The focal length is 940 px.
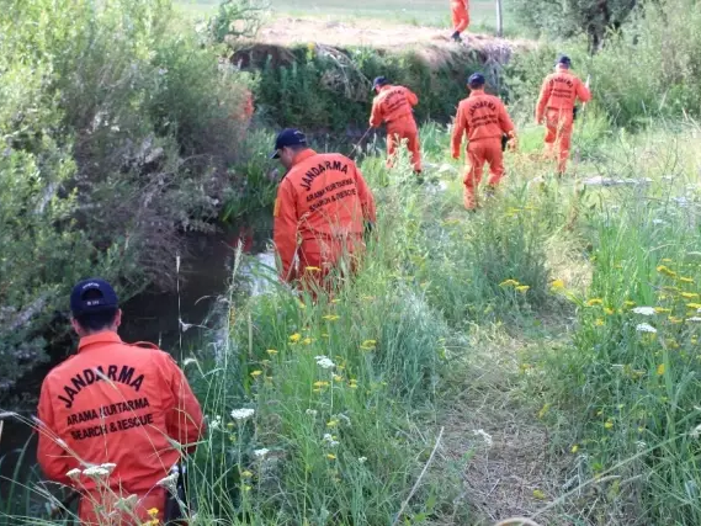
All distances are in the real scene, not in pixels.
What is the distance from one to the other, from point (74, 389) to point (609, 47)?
16.9 meters

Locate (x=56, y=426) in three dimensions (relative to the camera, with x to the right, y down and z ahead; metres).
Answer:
(-1.26, 0.70, 4.03)

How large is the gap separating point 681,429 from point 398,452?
1233mm

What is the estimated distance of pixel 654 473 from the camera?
3.90m

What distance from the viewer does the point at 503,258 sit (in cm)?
675

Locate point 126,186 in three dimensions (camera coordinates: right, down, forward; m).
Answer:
(-2.28, -0.78, 9.61)

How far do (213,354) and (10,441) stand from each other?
1.61 metres

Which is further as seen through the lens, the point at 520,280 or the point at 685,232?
the point at 520,280

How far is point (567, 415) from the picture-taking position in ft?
15.1

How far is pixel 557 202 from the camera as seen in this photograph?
27.9 feet

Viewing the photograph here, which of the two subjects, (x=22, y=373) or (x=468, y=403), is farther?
(x=22, y=373)

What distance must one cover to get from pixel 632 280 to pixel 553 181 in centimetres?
403

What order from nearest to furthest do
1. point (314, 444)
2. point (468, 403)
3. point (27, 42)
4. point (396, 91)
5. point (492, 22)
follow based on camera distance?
point (314, 444), point (468, 403), point (27, 42), point (396, 91), point (492, 22)

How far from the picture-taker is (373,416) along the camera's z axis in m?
4.31

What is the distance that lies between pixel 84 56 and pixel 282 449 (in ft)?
20.5

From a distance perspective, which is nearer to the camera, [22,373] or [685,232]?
[685,232]

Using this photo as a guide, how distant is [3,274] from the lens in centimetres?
690

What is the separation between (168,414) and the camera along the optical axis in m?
4.19

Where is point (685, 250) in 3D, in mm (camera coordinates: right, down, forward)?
(1822, -67, 5114)

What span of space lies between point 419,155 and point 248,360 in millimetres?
8528

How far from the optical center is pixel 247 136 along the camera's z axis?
586 inches

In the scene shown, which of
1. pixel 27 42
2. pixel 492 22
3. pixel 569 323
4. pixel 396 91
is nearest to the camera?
pixel 569 323

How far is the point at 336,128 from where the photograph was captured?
21315 mm
